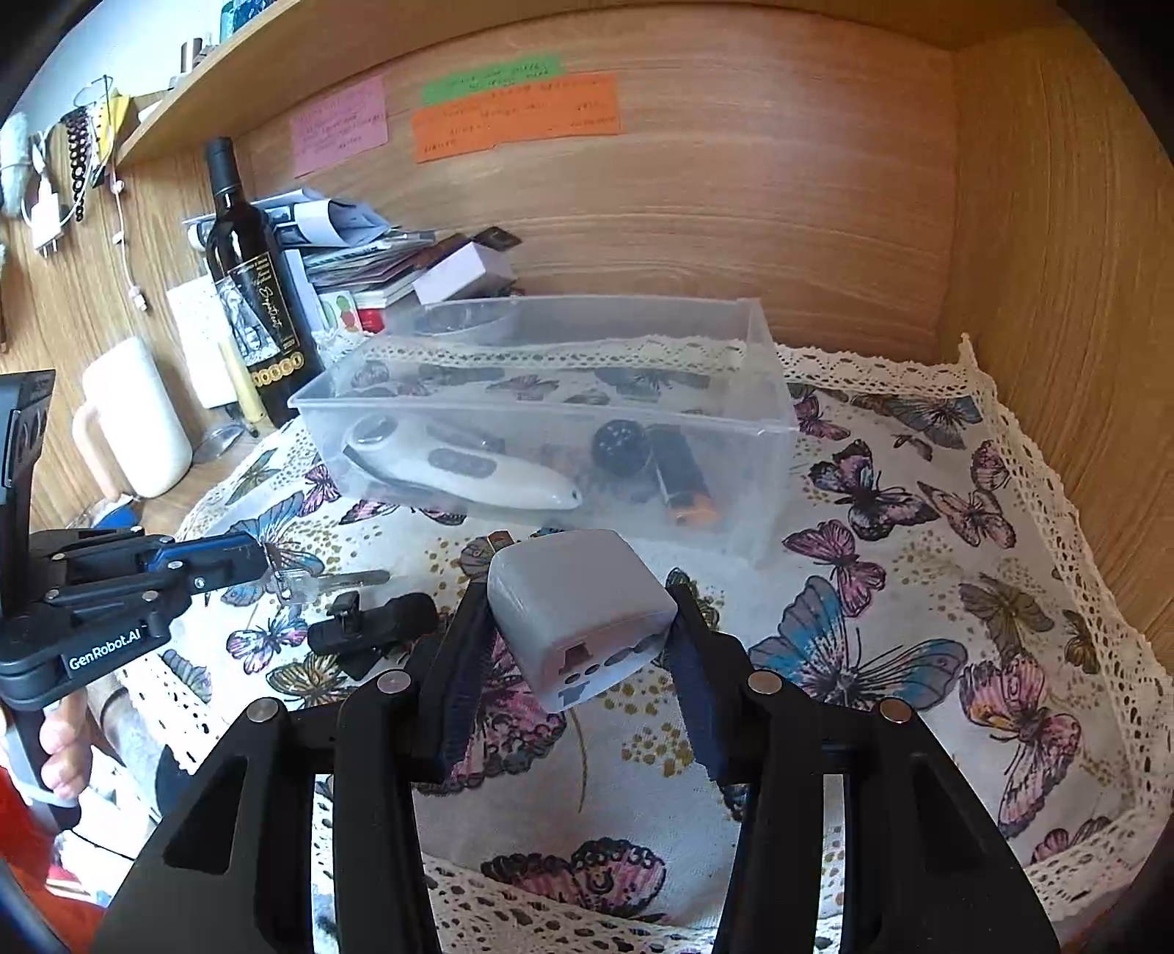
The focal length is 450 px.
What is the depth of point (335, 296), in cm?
34.7
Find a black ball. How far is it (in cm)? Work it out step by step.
Position in the image: (621, 448)
Endpoints: (595, 434), (647, 460)
Span in pixels = sqrt((647 - 595)^2 + (460 - 434)^2) = 58 px
True span: about 2.4 cm
Depth = focal length * true span / span in pixels = 450 * 2.4 / 58 = 18.6 cm
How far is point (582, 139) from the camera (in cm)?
31.7
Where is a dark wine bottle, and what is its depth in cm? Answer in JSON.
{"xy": [246, 263], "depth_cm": 26.7}
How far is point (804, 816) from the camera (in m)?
0.044
